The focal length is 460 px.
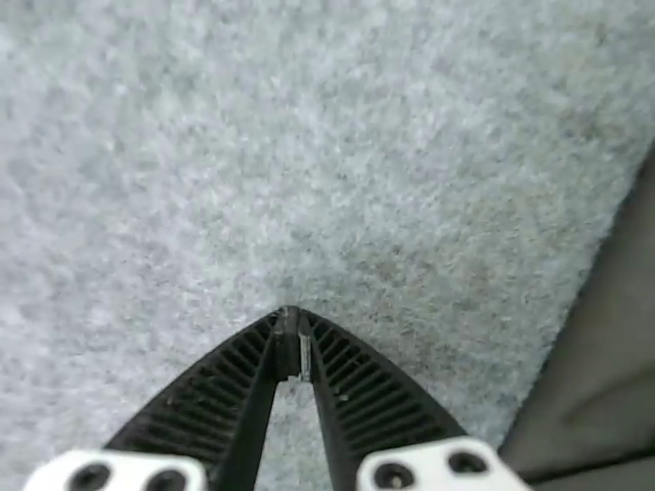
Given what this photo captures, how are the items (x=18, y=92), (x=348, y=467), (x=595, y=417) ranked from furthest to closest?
(x=595, y=417) > (x=18, y=92) > (x=348, y=467)

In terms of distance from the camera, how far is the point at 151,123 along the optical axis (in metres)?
0.108

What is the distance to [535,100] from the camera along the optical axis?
0.357 ft

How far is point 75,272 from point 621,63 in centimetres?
13.9

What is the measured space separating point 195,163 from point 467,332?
3.23 inches

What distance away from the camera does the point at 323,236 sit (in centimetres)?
11.6

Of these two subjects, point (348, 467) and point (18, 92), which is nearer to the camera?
point (348, 467)

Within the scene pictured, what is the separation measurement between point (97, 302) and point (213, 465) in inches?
2.40

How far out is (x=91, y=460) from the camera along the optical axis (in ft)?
0.239

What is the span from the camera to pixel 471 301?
12.2 centimetres

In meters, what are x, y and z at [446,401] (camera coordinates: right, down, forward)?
(0.036, 0.045, 0.130)

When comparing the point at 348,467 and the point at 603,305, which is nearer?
the point at 348,467

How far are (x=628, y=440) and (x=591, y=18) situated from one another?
0.359ft

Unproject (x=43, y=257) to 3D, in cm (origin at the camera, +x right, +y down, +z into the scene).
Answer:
(-6.7, 0.4, 11.5)

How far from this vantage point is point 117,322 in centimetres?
12.0

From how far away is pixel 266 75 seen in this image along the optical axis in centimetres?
10.6

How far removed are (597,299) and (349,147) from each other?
0.076 m

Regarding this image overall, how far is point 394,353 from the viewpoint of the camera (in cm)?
12.5

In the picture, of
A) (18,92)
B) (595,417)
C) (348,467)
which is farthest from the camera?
(595,417)

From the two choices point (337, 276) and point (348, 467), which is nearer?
point (348, 467)

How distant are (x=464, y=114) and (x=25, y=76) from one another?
0.100 metres

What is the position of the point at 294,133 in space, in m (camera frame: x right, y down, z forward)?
(-0.005, -0.025, 0.109)

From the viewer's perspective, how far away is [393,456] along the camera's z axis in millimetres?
73
